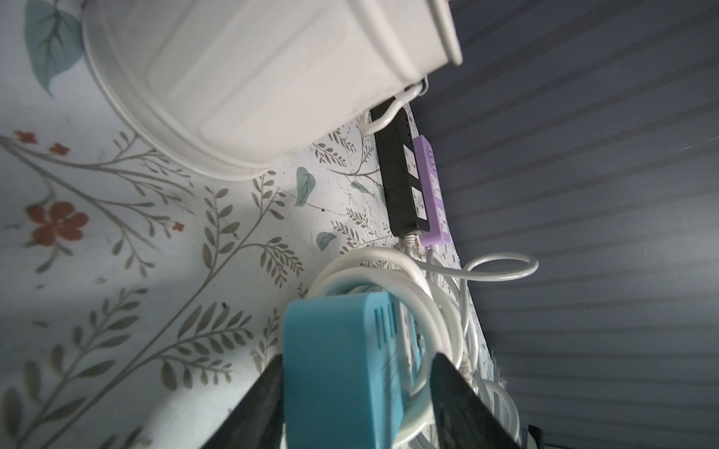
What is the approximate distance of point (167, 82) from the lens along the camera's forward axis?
82 mm

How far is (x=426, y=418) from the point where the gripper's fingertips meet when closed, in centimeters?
3.8

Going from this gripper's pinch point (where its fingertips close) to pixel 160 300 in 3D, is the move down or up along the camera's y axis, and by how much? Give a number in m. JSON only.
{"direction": "up", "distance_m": 0.024}

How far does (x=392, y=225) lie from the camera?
28.0 centimetres

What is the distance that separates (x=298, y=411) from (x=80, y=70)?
0.433 feet

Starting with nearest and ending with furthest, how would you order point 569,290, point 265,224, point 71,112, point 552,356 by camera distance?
point 71,112 < point 265,224 < point 569,290 < point 552,356

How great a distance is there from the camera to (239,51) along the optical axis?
7.1cm

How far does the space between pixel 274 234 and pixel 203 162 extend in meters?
0.050

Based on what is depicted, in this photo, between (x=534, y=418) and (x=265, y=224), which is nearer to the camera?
(x=265, y=224)

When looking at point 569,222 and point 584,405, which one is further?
point 584,405

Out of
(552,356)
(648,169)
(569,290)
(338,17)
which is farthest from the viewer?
(552,356)

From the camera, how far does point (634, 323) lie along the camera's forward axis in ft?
1.562

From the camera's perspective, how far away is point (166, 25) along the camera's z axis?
72mm

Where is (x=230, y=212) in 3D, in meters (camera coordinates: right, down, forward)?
(-0.063, -0.006, 0.123)

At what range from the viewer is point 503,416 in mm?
395

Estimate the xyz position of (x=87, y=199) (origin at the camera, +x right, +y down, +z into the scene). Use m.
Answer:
(-0.089, -0.008, 0.082)

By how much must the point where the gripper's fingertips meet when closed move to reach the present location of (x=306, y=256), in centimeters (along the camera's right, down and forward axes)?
(-3.4, -3.1, 6.6)

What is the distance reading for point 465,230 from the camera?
1.824 ft

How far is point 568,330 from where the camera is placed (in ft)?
1.734

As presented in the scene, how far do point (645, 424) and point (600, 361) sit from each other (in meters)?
0.155

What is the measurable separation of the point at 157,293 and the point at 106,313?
1.4cm

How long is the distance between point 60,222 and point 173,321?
44 millimetres

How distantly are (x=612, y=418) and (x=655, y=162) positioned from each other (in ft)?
1.686

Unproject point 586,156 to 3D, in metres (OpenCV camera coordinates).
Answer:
(0.392, -0.109, 0.432)

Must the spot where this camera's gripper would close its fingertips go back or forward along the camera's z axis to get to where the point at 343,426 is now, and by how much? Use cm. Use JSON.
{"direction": "back", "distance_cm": 1.9}

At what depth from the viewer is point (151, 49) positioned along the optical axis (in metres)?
0.077

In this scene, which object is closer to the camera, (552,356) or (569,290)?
(569,290)
